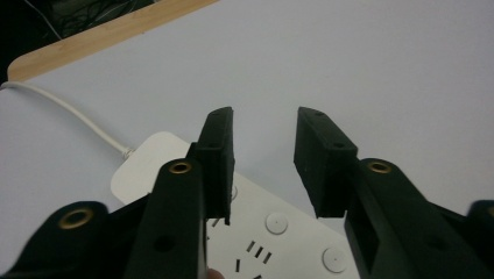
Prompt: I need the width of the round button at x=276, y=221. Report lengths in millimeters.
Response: 14

